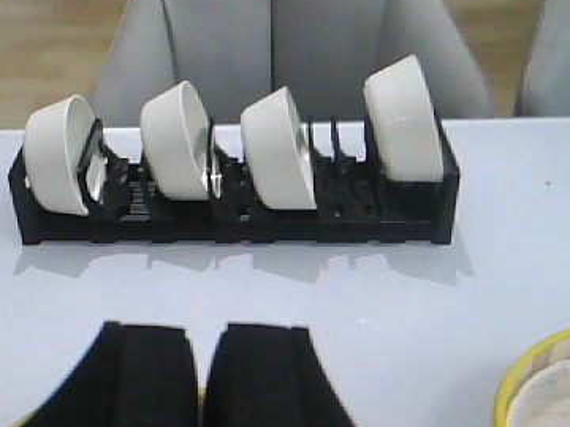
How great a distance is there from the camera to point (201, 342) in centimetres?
62.5

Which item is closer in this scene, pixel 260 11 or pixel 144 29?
pixel 144 29

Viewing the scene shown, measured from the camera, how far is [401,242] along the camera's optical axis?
2.391ft

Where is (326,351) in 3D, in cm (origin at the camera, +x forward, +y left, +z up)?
(62.0, -3.3, -10.9)

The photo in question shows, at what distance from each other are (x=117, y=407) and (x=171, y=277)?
0.60 metres

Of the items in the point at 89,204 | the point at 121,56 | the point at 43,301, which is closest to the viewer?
the point at 43,301

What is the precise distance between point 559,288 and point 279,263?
235mm

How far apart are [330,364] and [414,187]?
19.8cm

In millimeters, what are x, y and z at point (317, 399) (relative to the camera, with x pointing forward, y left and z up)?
(97, -4, -23)

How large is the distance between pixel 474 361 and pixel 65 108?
0.41m

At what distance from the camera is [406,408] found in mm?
576

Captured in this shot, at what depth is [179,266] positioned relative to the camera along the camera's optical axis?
0.70 m

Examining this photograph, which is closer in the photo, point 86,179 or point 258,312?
point 258,312

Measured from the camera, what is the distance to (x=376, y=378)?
0.60 meters

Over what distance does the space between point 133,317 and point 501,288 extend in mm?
312

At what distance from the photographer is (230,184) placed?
75.2 centimetres

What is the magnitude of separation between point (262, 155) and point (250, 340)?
571 millimetres

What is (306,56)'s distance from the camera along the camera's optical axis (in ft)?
3.29

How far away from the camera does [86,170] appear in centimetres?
71.9

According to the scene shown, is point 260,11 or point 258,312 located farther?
point 260,11

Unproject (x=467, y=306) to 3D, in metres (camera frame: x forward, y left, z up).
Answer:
(0.664, -0.150, -0.076)

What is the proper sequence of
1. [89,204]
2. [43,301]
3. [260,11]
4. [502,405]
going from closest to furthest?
[502,405] → [43,301] → [89,204] → [260,11]

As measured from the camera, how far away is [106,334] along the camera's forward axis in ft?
0.35
